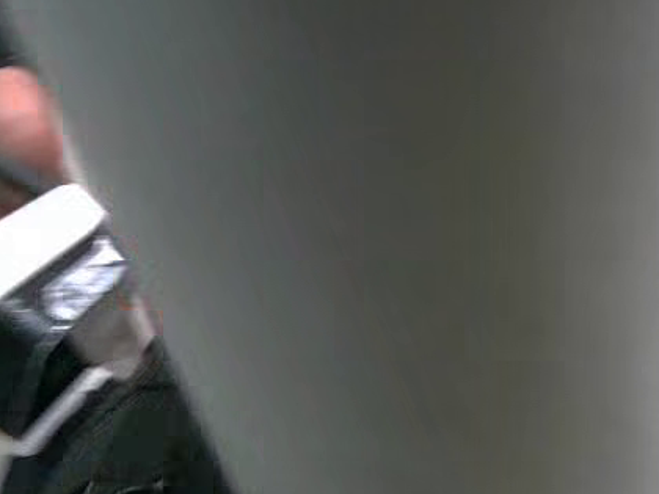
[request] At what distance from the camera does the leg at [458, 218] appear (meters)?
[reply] roughly 0.044 metres
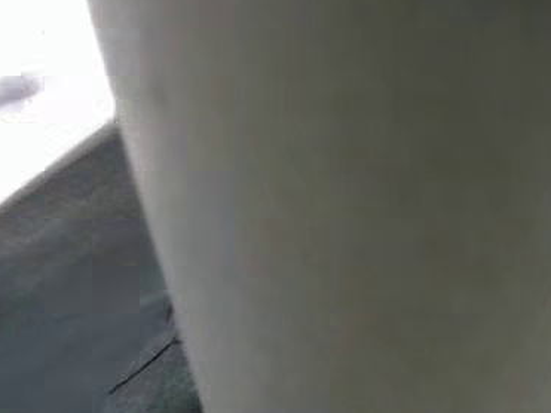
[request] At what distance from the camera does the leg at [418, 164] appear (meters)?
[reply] roughly 0.040 metres
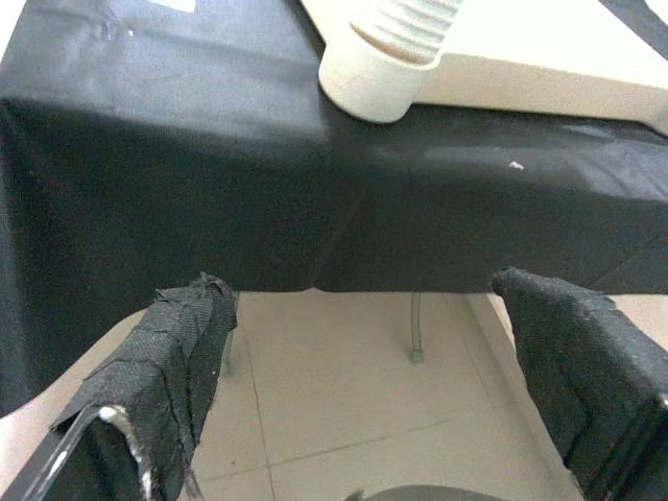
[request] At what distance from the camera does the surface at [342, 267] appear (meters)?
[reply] roughly 0.263 metres
